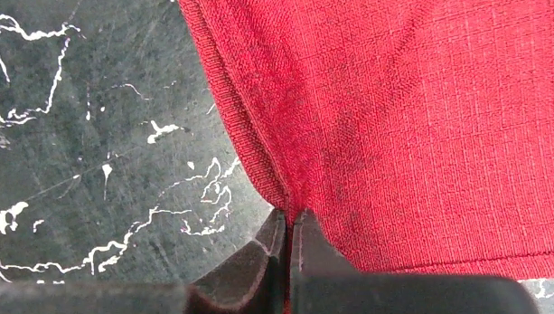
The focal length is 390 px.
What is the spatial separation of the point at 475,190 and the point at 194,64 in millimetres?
121

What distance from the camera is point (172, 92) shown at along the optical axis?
6.75 inches

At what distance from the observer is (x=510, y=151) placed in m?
0.13

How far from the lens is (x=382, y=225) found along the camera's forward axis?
147mm

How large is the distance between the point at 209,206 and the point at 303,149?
56 millimetres

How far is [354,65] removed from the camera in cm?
14.0

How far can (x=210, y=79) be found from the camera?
145 millimetres

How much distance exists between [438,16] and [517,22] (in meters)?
0.03

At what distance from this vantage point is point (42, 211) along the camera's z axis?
20.4cm

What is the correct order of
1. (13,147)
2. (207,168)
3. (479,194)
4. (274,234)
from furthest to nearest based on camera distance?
(13,147) → (207,168) → (479,194) → (274,234)

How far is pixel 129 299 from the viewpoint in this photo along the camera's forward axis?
34 millimetres

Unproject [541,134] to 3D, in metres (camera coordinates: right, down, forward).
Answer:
(0.093, -0.008, 0.129)

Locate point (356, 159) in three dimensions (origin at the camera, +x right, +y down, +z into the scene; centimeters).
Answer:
(3.0, 0.1, 14.5)

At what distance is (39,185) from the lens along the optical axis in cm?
20.1

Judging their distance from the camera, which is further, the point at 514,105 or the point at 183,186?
the point at 183,186

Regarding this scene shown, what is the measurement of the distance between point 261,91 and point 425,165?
0.07 meters

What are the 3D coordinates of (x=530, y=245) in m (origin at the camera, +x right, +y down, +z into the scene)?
(0.094, 0.033, 0.136)

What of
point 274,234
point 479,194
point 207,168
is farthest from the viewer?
point 207,168

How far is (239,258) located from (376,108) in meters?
0.08

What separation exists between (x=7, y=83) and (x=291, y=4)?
141 mm

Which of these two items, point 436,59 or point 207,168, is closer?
point 436,59

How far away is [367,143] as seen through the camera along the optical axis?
143 millimetres

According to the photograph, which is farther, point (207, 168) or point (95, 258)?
point (95, 258)
